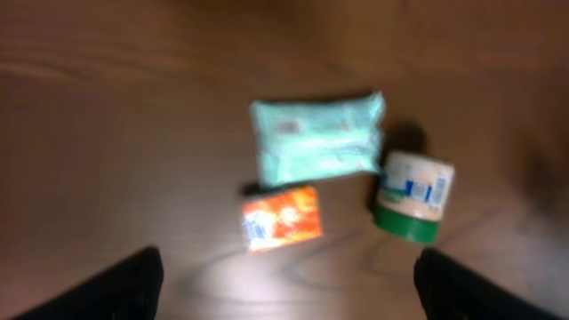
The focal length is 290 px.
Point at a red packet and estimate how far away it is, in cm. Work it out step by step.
Position in the image: (281, 216)
Edges: (245, 228), (318, 209)
Size in the image = sqrt((318 - 245)^2 + (228 - 209)^2) = 75 px
Real size: about 7.5 cm
Depth = focal length * real size / size in the image = 290 * 7.5 / 75 = 29.0 cm
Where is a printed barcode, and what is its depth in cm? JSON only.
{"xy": [441, 181], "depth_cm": 27.8}
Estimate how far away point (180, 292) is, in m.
0.31
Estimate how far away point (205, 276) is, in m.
0.31
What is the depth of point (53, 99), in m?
0.26
